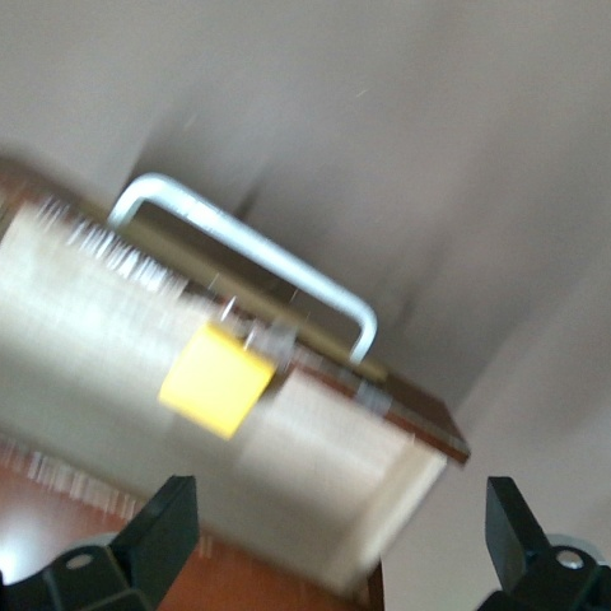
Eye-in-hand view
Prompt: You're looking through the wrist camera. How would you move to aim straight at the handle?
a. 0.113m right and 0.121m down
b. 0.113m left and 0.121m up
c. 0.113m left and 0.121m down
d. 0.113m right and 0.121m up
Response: b. 0.113m left and 0.121m up

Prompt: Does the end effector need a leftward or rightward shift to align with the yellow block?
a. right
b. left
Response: b. left

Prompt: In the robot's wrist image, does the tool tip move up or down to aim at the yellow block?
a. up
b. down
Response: a. up

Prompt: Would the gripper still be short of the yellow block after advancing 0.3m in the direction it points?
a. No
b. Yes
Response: a. No

